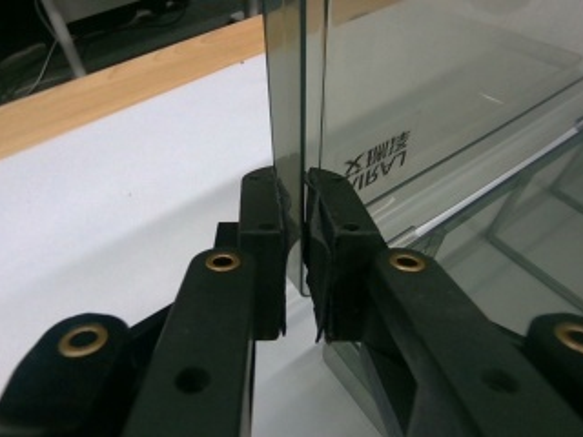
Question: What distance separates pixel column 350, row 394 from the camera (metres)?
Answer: 0.141 m

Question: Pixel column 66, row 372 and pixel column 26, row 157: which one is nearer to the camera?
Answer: pixel column 66, row 372

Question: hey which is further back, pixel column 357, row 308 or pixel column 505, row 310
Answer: pixel column 505, row 310

